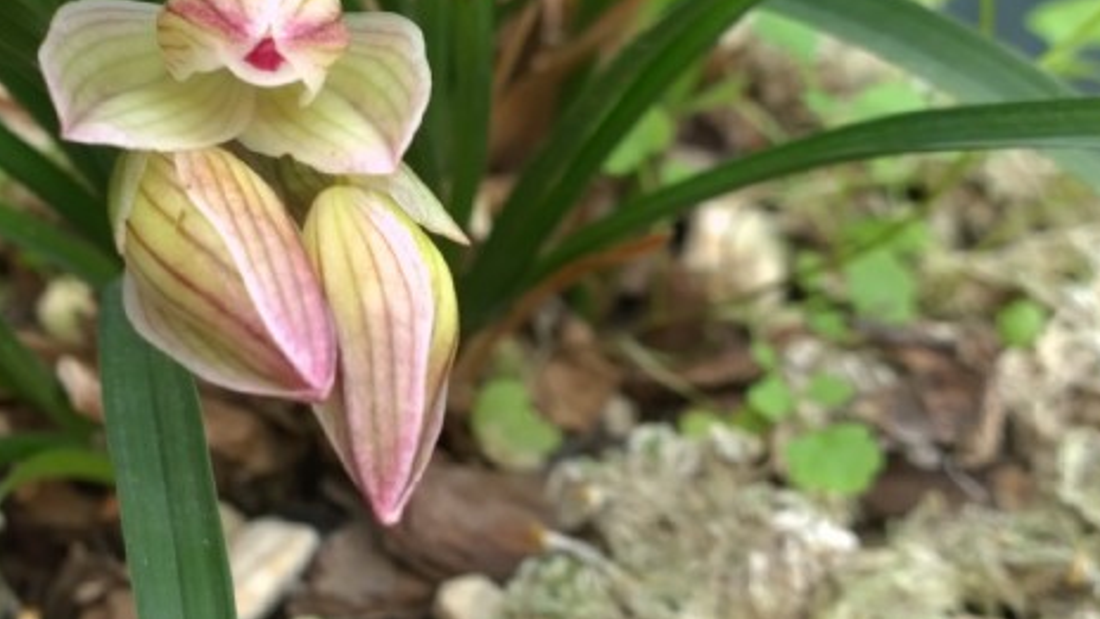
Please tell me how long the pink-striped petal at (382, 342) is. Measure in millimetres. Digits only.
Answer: 31
